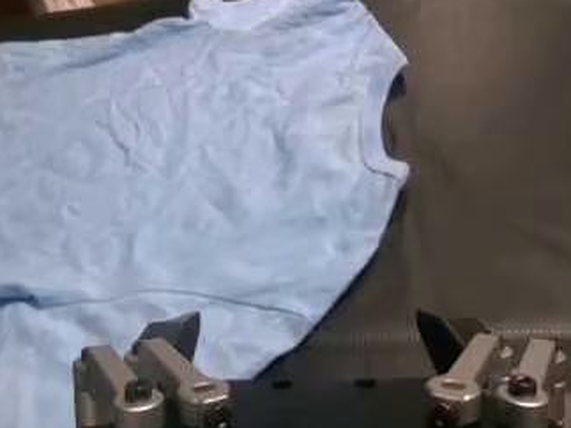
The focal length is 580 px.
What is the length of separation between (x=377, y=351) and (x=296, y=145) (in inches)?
7.01

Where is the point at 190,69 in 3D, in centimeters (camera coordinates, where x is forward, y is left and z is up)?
(51.7, 8.6, 13.0)

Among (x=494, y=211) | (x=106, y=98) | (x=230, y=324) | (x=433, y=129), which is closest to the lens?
(x=230, y=324)

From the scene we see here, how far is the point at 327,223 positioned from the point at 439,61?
21.8 cm

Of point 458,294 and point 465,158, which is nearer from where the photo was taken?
point 458,294

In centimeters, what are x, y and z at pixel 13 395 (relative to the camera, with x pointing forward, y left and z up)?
(28.5, 13.2, -8.8)

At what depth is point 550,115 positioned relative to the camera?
1.367 feet

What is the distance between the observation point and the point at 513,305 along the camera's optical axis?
300 mm

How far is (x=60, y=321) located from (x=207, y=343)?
0.281 ft

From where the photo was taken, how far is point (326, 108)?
17.74 inches

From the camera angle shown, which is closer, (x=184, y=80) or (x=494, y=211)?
(x=494, y=211)

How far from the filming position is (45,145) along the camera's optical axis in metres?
0.448

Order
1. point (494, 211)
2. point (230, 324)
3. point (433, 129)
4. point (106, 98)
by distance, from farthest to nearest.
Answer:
1. point (106, 98)
2. point (433, 129)
3. point (494, 211)
4. point (230, 324)

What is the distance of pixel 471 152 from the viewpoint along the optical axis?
0.394 meters

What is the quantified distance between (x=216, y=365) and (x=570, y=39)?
1.362ft

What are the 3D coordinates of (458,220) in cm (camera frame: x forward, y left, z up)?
(34.8, -10.4, -0.3)

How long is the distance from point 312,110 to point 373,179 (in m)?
0.097

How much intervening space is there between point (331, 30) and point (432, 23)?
9.5cm

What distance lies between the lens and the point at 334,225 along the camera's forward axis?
0.353 meters

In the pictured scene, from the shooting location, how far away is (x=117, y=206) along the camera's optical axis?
1.262ft

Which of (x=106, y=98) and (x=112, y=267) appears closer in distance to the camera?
(x=112, y=267)

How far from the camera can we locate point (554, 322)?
0.290m

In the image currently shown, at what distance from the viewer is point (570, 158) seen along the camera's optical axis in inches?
15.01
